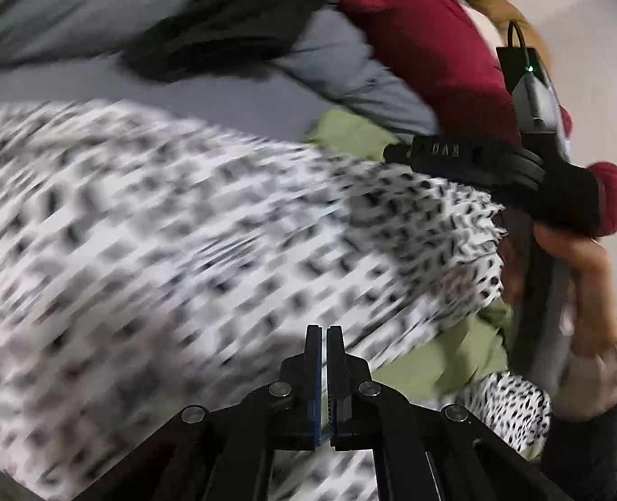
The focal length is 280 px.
Tell me the distance between the camera and the point at (x=384, y=394).
1) 36 mm
2) 79 mm
2
How far would I have to move to get from the point at (x=427, y=78) to the point at (x=301, y=370) in a straight line?
1) 109 mm
2) 175 mm
3) 454 mm
4) 282 mm
3
What's the depth to the point at (x=427, y=78)?
1) 1165 mm
2) 354 mm
3) 642 mm
2
